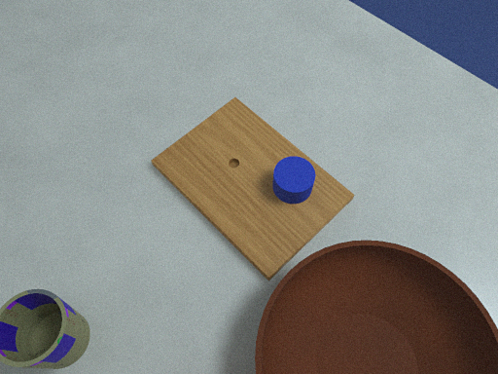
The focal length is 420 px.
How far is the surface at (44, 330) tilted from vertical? 90°
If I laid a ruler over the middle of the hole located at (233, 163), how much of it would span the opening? 0.010m
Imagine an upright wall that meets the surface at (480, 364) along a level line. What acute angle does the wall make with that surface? 39°
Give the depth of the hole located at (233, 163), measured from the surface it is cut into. 0.006m
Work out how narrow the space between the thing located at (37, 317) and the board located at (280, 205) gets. 0.124m
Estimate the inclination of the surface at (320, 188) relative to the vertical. 90°
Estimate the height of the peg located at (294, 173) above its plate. 0.022m
